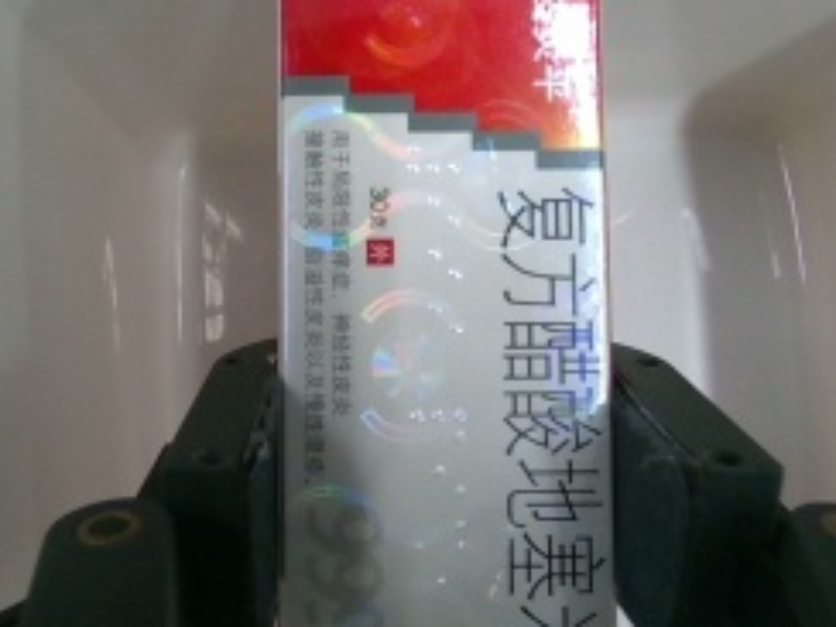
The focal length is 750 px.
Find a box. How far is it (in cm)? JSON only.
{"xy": [447, 615], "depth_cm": 8.3}
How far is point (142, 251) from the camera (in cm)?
17.5
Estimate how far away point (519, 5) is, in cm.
8.5
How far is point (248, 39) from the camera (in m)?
0.14
